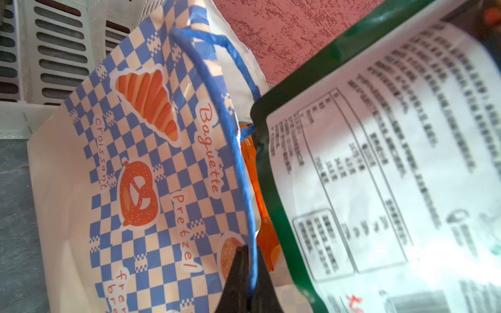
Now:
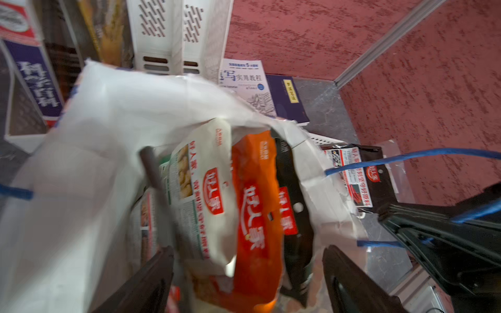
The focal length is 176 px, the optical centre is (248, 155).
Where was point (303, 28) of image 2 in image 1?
[258, 24]
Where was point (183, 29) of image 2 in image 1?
out of view
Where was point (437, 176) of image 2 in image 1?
hidden
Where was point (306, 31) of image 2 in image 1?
[260, 29]
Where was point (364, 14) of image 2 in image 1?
[310, 29]
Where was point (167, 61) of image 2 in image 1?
[79, 13]
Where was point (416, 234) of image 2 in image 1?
moved
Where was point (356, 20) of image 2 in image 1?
[303, 33]
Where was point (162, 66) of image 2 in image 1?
[71, 18]
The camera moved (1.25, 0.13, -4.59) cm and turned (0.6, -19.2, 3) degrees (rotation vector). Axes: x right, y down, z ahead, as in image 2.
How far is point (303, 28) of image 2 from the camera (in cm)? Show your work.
Match in image 1: (258, 24)
Lens distortion: small, but non-square pixels can throw off triangulation
Estimated depth ≈ 51.6 cm
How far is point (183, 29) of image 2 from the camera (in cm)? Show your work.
Match in image 1: out of view, so can't triangulate
Estimated depth ≈ 40.8 cm
